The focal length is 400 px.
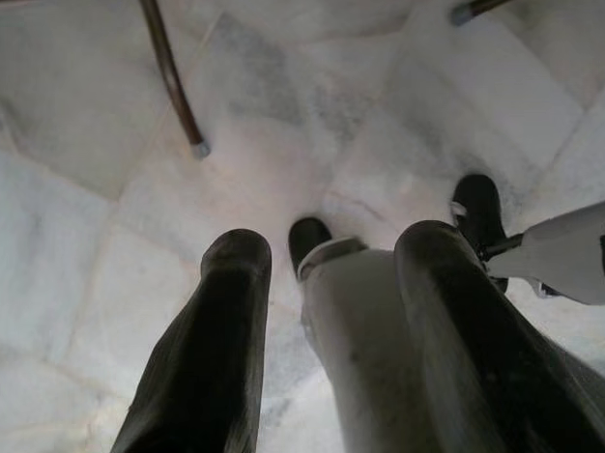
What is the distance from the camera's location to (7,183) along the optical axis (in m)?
0.577

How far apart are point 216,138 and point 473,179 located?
0.379m

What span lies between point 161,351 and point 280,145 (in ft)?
1.729

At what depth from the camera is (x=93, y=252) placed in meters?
0.586

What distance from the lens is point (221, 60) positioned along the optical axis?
559mm

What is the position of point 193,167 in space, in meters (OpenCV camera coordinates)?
(-0.158, -0.086, 0.574)

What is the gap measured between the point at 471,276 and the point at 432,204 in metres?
0.539

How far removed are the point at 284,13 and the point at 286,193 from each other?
0.838ft

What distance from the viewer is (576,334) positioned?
63.8cm

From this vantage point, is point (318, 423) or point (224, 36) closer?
point (224, 36)

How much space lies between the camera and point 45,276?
23.22 inches

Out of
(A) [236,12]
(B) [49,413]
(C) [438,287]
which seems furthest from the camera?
(B) [49,413]

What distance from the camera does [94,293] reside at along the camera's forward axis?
59.2cm

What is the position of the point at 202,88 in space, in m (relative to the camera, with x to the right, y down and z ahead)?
(-0.143, -0.198, 0.563)

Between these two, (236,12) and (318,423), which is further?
(318,423)

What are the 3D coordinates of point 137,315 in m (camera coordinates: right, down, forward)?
(-0.249, 0.135, 0.595)

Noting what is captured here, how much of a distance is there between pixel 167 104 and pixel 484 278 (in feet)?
1.873

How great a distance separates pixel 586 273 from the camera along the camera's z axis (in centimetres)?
32.8

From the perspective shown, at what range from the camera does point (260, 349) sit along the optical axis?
0.263 ft

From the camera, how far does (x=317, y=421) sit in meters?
0.613

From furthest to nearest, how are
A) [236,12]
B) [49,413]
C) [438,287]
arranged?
[49,413]
[236,12]
[438,287]

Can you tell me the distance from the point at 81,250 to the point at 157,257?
113mm

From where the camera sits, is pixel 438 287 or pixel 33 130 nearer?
pixel 438 287
